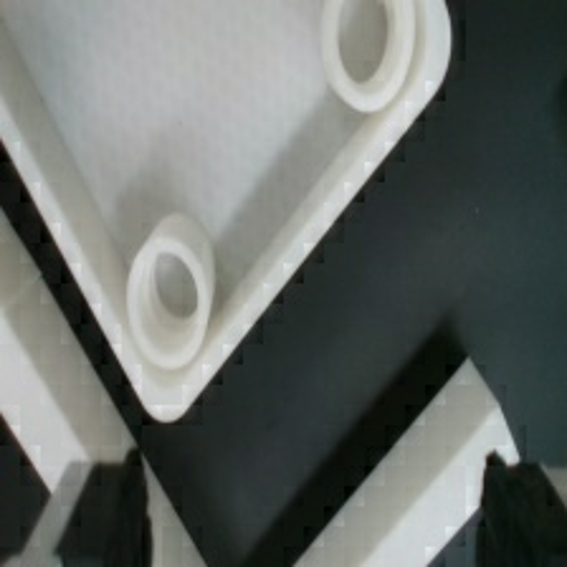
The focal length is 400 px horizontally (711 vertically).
Would you say the point at (479, 340) lies more than 37 cm from where the camera is? Return a boolean.
=> false
In this photo, does the point at (327, 439) lie less than 12 cm from the point the shot was taken from? Return a boolean.
=> false
I want to know how far the point at (391, 135) is from the camera. Tell me briefly.
=> Close to 15.6 cm.
need distance the point at (479, 340) to the point at (327, 439)
Tell me briefly.
=> Roughly 8.3 cm.
